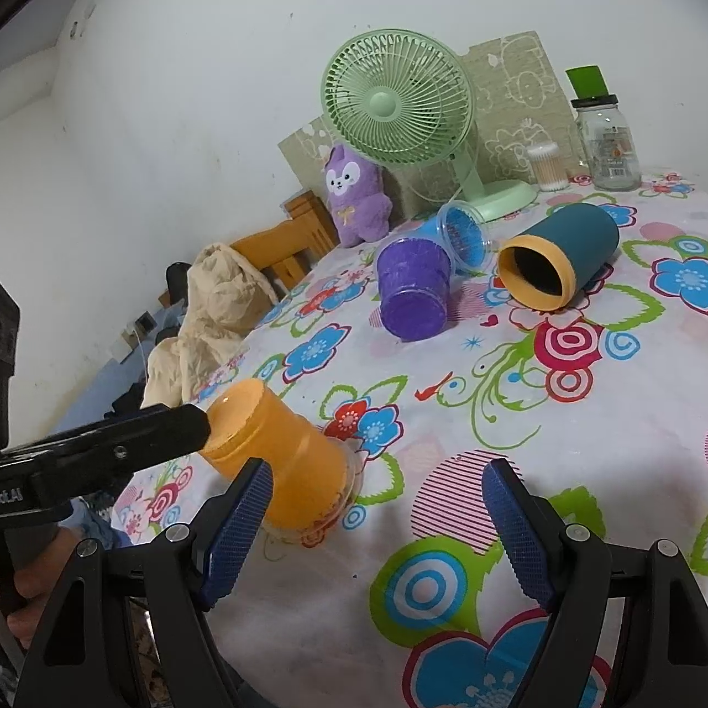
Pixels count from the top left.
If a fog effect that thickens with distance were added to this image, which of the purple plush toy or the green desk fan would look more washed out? the purple plush toy
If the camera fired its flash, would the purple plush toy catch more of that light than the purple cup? no
